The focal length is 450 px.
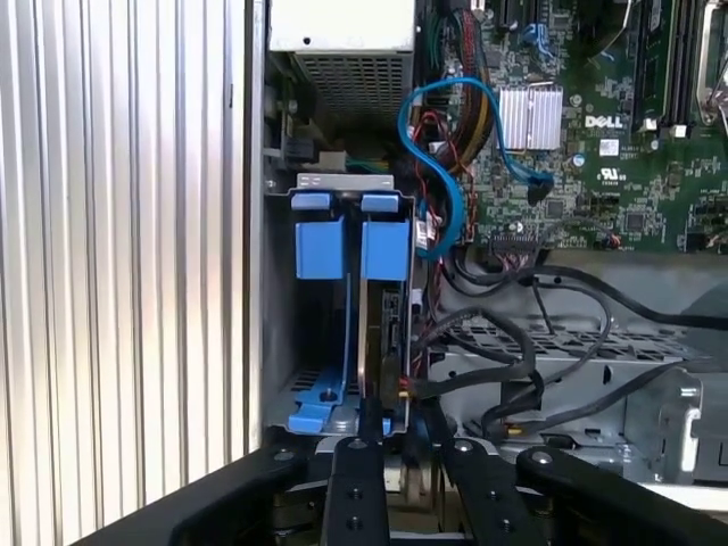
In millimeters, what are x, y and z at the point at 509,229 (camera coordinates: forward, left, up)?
(331, -107, 37)

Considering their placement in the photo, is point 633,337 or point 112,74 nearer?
point 633,337

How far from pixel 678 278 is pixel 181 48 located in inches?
16.82

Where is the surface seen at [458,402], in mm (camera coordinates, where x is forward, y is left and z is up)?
(264, -56, -72)

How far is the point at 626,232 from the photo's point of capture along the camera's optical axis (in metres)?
0.328

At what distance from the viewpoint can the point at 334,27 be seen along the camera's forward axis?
7.45 inches

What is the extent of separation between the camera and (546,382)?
260 millimetres

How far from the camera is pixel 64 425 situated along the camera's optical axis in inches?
15.27

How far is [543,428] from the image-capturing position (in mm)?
254

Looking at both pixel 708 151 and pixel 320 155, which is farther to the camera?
pixel 708 151

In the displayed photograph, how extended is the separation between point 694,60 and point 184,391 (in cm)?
45.5

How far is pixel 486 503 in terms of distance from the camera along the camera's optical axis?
84 mm

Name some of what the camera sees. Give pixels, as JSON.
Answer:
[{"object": "black disk wire", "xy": [489, 374]}, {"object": "blue cable", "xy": [453, 81]}]

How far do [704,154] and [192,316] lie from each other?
40.9 cm

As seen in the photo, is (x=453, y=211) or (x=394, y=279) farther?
(x=453, y=211)

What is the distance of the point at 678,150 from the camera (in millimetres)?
320

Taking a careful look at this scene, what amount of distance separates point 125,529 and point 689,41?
400mm

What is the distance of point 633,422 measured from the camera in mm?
252
